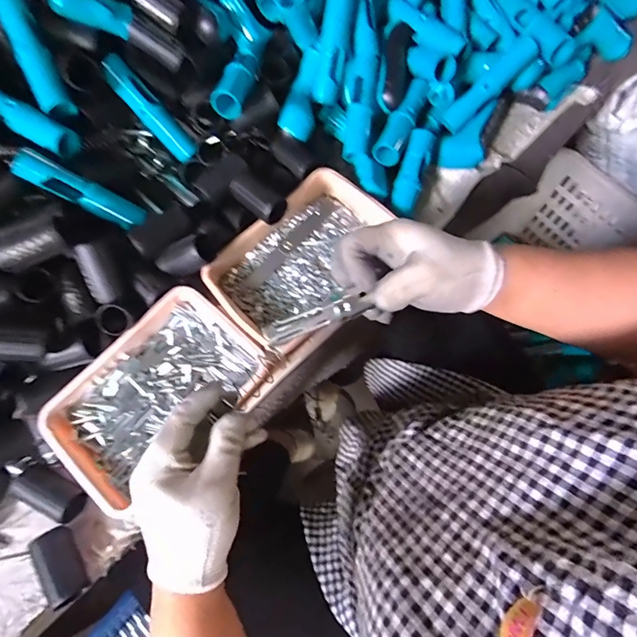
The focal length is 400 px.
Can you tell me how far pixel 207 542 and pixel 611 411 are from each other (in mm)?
260

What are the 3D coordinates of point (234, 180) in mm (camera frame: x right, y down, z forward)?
(-92, -152, 445)

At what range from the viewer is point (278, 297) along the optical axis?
18.41 inches

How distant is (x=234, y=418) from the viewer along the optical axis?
0.30 meters

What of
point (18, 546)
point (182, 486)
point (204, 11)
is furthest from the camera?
point (204, 11)

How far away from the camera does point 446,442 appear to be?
321mm

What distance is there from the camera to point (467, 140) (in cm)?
50.5

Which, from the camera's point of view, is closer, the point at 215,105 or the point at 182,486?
the point at 182,486

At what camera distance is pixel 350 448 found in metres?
0.52

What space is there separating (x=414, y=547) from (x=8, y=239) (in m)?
0.43

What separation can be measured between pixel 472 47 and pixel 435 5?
0.07 meters

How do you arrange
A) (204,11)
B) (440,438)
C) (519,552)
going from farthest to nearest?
1. (204,11)
2. (440,438)
3. (519,552)

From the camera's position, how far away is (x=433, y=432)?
0.34 m

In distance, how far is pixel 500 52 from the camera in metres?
0.53

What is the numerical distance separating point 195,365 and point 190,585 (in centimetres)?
21.8

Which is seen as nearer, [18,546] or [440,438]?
[440,438]

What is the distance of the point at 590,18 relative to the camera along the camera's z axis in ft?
1.71

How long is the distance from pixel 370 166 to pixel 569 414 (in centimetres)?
34.5

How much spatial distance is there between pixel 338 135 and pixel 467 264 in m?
0.29

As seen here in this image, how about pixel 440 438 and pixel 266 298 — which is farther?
pixel 266 298

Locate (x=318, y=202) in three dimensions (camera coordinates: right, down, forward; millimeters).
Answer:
(0, -144, 504)

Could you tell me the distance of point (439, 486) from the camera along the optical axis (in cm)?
29.4

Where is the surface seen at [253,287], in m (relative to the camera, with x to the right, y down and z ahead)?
(-0.075, -0.035, 0.467)
